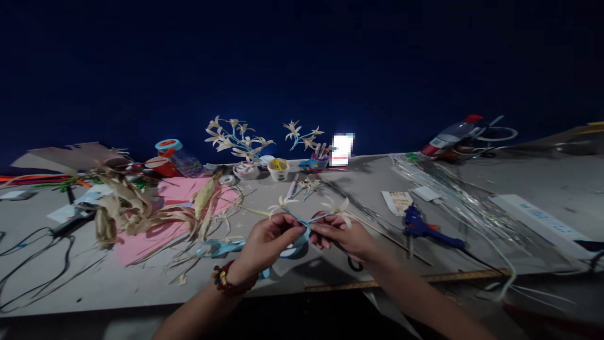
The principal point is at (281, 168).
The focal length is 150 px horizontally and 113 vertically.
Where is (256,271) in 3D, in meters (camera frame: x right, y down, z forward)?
(-0.034, 0.188, 0.202)

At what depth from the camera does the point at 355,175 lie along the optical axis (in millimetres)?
549

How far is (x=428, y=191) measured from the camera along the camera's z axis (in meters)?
0.470

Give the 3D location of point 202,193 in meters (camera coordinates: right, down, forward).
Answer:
(-0.249, 0.107, 0.466)

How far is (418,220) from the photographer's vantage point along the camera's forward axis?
39.2 centimetres

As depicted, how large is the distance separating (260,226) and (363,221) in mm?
331

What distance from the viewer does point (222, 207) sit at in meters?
0.458

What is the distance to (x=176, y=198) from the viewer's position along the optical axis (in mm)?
489

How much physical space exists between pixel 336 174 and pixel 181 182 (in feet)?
1.887

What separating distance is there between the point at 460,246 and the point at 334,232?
0.375 m

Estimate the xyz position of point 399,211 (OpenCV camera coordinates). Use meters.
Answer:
(0.343, 0.168, 0.428)

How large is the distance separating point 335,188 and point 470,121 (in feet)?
1.609

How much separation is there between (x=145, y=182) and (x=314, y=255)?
0.640 meters

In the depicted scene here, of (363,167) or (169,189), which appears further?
(363,167)

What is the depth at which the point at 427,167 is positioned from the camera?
1.819 feet

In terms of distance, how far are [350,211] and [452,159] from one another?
55.4 cm

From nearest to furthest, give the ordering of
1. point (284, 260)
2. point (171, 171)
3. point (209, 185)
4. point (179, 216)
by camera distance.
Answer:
point (284, 260) → point (179, 216) → point (209, 185) → point (171, 171)

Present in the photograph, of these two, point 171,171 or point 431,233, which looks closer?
point 431,233

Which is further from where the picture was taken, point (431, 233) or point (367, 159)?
point (367, 159)

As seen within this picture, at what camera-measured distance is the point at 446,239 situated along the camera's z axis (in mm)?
353

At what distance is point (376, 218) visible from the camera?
0.419 metres

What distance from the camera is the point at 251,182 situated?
0.538 metres

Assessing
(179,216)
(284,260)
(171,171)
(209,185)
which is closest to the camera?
(284,260)
